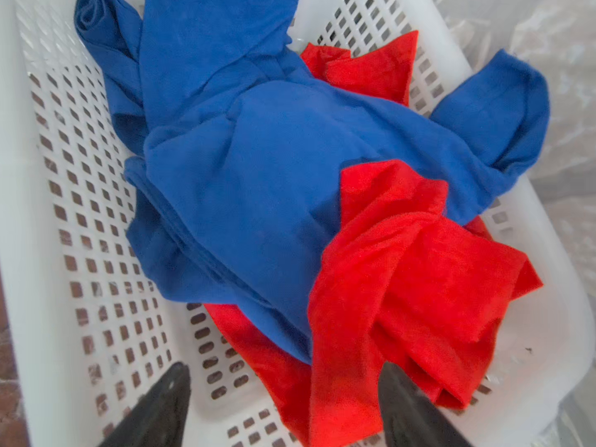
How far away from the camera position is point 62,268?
0.321 ft

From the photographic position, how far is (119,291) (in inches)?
5.32

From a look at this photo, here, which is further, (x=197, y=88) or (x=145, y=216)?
(x=197, y=88)

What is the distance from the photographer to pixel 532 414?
0.469ft

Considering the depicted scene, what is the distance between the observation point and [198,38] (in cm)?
20.2

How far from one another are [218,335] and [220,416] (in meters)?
0.05

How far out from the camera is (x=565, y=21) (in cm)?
19.6

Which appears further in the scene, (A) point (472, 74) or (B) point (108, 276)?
(A) point (472, 74)

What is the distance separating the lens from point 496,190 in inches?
6.39

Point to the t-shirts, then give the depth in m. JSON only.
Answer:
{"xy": [260, 159], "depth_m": 0.162}

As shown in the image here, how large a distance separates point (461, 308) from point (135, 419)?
0.14m

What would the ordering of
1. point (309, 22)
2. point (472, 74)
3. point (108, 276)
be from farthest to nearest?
point (309, 22) > point (472, 74) > point (108, 276)

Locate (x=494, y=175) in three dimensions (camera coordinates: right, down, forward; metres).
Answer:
(0.110, -0.026, 0.163)

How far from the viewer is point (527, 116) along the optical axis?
16.5 cm

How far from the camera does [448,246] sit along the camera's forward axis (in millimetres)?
147

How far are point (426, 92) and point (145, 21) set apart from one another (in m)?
0.20

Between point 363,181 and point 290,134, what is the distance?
0.165 ft

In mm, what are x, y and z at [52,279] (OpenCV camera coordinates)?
(-85, 18, 93)
